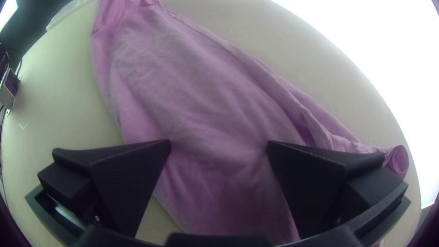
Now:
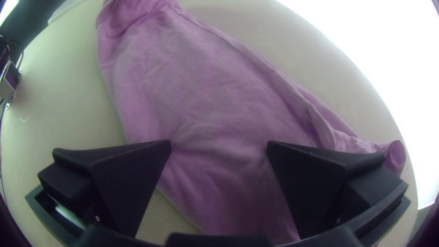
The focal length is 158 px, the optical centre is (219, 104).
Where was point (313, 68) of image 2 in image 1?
[307, 68]
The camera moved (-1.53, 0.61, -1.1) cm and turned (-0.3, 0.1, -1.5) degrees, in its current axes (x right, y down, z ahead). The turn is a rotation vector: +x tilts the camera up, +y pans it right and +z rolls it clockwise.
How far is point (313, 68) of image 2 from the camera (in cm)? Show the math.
Same point in image 1: (307, 68)
Lens distortion: too large to triangulate
Depth ≈ 16.4 cm
